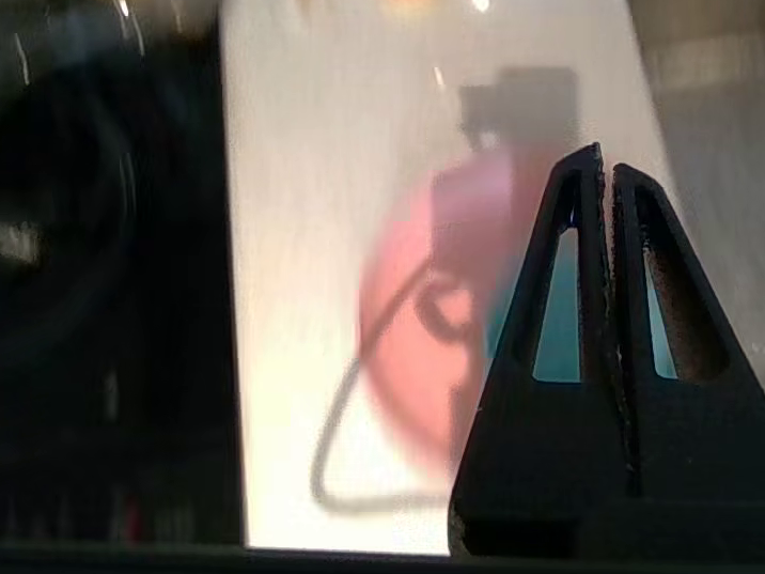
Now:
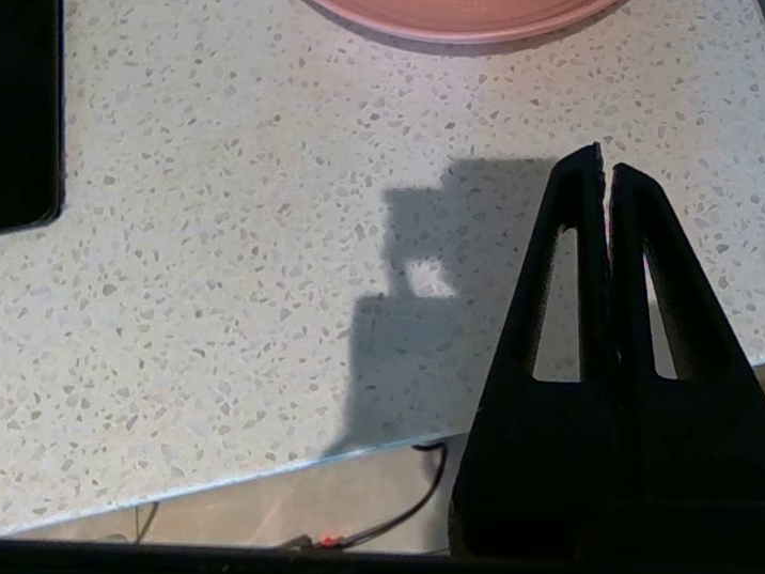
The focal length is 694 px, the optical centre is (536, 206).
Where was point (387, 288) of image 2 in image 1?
out of view
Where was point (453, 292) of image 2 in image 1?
out of view
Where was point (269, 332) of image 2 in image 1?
out of view
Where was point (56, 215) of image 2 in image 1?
out of view
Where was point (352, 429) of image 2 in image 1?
out of view
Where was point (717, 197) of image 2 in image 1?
out of view
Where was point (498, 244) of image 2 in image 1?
out of view
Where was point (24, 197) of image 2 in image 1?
out of view
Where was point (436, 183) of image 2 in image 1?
out of view
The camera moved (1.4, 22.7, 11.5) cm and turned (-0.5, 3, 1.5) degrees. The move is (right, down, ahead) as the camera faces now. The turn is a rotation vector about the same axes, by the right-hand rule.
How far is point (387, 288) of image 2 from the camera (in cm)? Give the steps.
In image 1: out of view, so can't triangulate
Depth ≈ 25.8 cm
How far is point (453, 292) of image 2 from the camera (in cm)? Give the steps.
In image 1: out of view, so can't triangulate
Depth ≈ 25.8 cm
